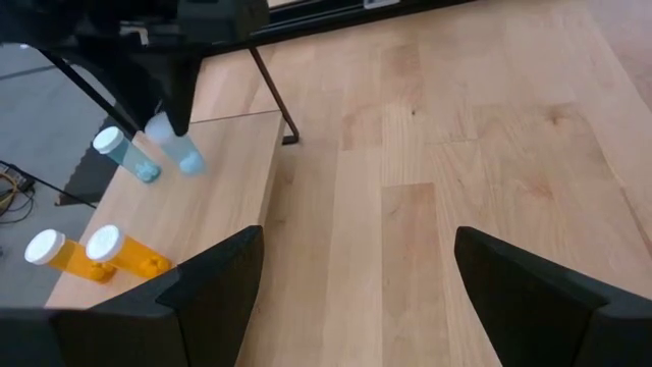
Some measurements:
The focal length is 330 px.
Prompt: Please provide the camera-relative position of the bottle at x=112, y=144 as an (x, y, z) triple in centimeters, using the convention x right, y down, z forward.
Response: (-19.6, -3.9, 29.7)

